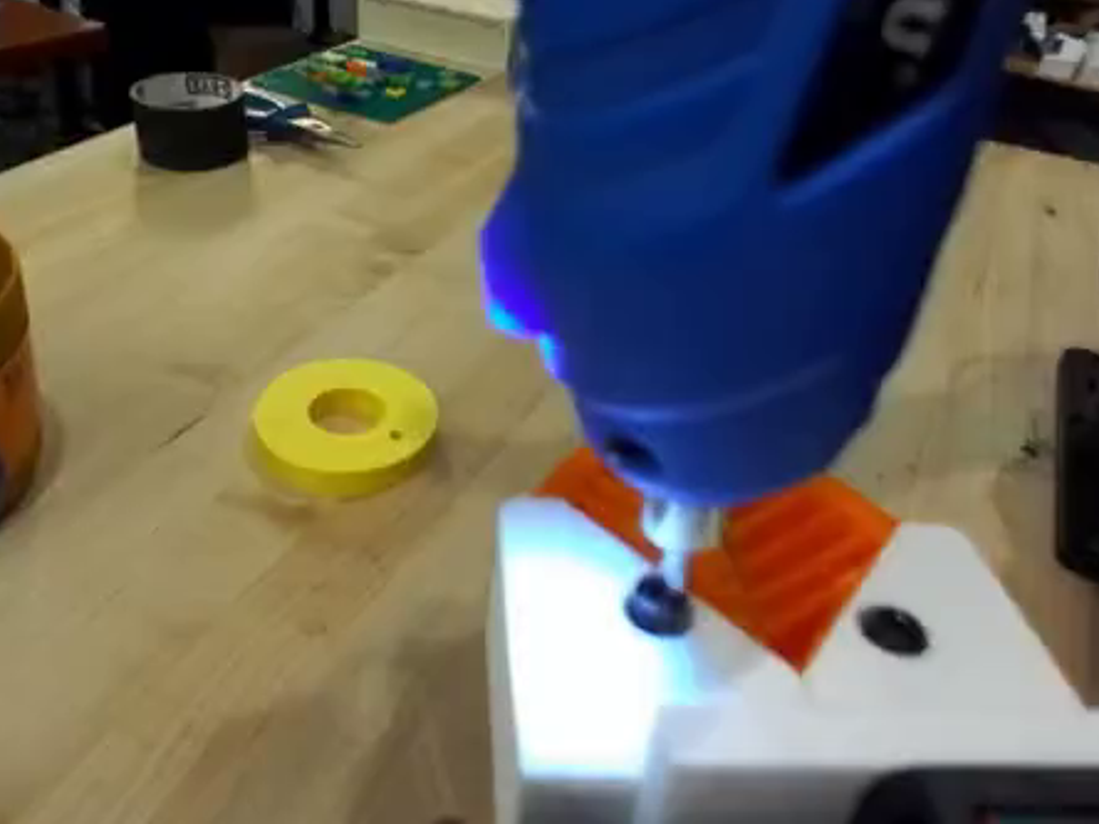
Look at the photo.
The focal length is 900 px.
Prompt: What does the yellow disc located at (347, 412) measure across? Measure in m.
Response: Around 0.085 m.

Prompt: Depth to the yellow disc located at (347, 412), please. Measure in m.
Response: Around 0.450 m.

